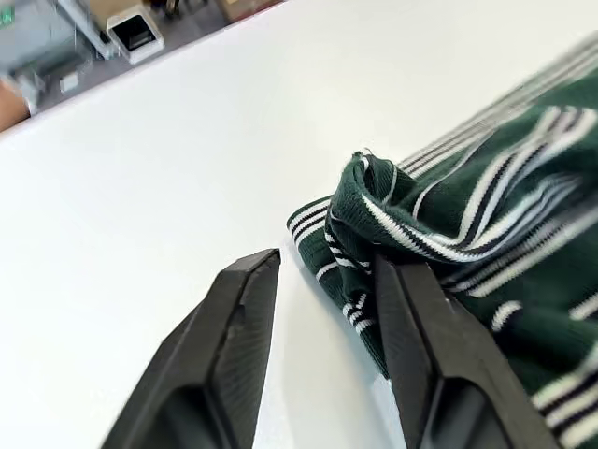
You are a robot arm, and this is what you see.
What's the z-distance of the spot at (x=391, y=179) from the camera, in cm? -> 10.0 cm
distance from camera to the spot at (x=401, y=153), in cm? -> 15.7 cm
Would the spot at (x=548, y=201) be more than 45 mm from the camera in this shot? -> yes
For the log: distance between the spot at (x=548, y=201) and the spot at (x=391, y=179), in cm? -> 4.8 cm
